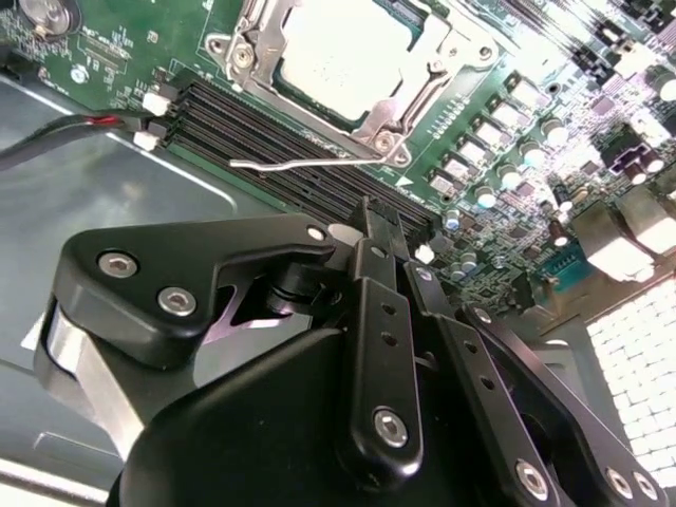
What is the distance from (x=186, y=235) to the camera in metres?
0.09

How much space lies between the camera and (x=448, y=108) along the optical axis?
178 mm

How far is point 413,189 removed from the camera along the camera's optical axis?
0.680 feet

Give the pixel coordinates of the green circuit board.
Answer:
(117, 53)

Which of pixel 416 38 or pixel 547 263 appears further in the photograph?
pixel 547 263

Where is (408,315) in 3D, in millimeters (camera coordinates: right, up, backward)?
(17, -15, -97)

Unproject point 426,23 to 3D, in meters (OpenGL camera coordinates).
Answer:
(0.032, 0.083, -0.151)

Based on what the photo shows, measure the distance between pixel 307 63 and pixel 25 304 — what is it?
0.13 meters

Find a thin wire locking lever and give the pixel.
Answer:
[305,163]

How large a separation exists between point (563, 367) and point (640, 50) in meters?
0.13

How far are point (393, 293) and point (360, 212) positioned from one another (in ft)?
0.18

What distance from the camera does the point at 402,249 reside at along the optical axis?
13.9 cm

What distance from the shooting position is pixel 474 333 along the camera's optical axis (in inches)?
4.03

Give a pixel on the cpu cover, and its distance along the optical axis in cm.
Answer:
(254, 42), 16.5 cm

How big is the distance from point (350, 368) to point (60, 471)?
0.09 metres

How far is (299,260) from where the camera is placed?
0.11m

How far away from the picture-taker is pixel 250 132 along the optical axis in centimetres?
19.6

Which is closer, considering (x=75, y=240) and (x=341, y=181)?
(x=75, y=240)

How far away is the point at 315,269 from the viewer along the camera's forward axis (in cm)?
11.1

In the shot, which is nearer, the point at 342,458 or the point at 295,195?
the point at 342,458
